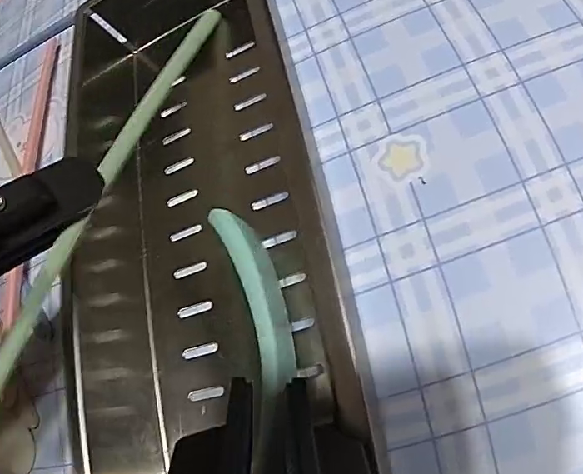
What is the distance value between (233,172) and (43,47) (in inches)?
8.45

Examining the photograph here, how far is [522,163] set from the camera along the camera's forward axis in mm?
154

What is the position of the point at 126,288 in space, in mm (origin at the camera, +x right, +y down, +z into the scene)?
(-63, 20, 189)

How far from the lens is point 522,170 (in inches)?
6.03

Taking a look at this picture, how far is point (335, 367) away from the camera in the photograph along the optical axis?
0.121 m

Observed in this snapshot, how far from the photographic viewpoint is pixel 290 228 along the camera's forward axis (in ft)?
0.594

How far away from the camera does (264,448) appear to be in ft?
0.359

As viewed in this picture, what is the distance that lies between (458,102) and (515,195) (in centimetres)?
4.0

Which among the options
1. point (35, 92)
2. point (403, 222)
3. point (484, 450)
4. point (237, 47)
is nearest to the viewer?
point (484, 450)

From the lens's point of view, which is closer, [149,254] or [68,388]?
[68,388]

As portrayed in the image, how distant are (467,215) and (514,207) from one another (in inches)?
0.61

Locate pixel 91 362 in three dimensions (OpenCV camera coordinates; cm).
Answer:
(-6.7, 4.2, 15.8)

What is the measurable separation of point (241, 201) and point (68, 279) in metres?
0.071

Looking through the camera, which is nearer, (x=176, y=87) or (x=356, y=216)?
(x=356, y=216)

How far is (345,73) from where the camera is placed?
194 mm

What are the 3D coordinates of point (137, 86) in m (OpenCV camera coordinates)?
(-0.076, -0.076, 0.239)

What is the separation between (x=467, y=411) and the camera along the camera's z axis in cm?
13.8

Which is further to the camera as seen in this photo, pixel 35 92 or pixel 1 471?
pixel 35 92

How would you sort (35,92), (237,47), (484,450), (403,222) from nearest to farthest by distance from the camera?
(484,450) < (403,222) < (237,47) < (35,92)

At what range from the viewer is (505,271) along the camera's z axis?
0.146 meters

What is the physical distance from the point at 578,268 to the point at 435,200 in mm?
52

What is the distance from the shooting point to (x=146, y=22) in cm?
23.9

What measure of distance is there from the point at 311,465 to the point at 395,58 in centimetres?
15.4
